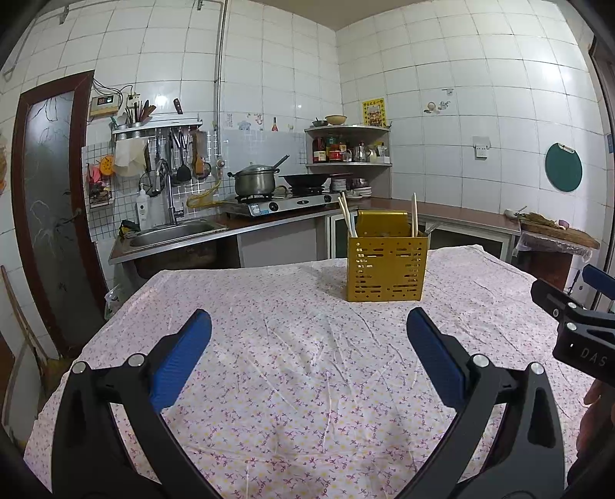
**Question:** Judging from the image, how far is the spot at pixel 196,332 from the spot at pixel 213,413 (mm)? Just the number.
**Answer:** 198

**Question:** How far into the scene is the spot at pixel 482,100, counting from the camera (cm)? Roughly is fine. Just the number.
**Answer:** 117

